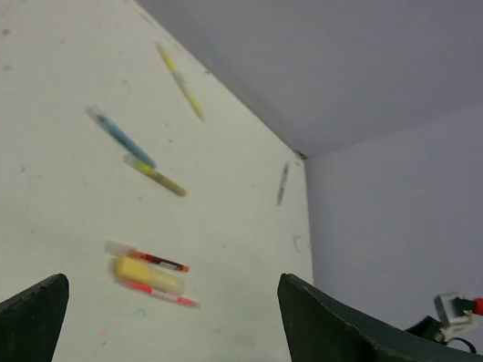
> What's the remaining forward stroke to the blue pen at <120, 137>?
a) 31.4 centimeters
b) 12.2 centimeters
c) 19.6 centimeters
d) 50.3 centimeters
a) 31.4 centimeters
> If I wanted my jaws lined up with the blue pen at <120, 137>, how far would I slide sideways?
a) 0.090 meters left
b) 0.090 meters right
a) 0.090 meters left
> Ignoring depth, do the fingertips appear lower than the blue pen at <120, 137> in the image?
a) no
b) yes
b) yes
